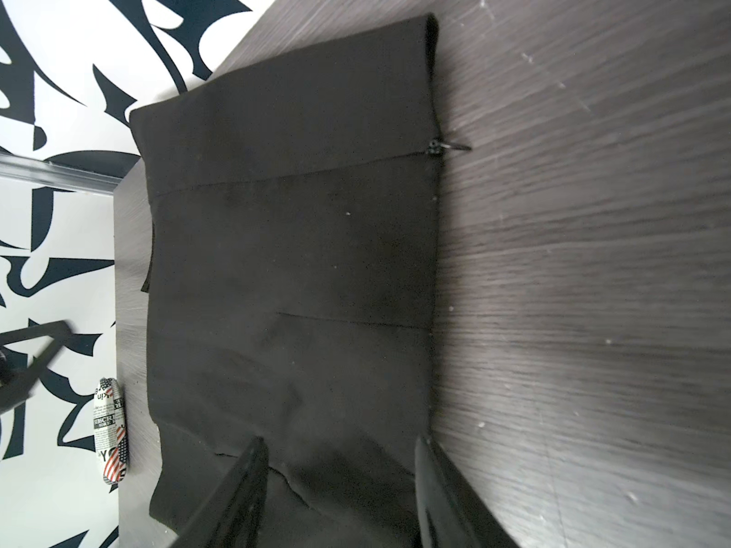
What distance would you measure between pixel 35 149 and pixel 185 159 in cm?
46.7

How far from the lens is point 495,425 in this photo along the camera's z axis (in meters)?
0.13

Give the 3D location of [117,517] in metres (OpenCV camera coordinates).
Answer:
(-0.510, 0.469, 0.587)

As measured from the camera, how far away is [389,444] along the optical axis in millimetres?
147

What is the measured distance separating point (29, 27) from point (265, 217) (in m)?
0.34

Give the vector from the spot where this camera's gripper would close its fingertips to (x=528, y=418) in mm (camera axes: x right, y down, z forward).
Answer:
(70, 0, 28)

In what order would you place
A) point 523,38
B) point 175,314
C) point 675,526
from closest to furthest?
point 675,526, point 523,38, point 175,314

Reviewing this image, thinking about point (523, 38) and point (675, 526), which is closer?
point (675, 526)

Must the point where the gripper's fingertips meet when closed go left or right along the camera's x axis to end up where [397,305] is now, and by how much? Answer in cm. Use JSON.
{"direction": "right", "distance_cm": 2.3}

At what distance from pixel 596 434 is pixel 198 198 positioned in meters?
0.26

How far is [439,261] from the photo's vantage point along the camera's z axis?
14.5 cm

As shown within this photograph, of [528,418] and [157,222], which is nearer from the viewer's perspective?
[528,418]

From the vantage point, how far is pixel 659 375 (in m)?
0.10

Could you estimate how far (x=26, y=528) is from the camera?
0.49 m

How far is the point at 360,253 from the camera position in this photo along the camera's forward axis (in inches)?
6.16

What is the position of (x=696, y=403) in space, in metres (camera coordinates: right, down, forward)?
(0.095, 0.035, 0.095)

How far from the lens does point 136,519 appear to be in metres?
0.46

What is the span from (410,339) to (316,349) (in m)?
0.05

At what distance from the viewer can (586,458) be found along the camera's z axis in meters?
0.11

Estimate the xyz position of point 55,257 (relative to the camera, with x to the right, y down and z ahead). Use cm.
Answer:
(-59.6, -3.0, 54.5)

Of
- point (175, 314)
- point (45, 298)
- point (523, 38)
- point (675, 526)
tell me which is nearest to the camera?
point (675, 526)

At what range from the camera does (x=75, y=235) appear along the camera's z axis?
0.57m

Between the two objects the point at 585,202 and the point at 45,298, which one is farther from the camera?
the point at 45,298

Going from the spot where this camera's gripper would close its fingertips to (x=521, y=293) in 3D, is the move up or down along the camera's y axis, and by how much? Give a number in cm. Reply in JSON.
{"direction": "up", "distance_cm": 4.4}

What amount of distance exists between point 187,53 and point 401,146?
1.059ft

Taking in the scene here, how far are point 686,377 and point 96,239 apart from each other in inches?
32.52

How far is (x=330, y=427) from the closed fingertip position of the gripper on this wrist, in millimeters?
77
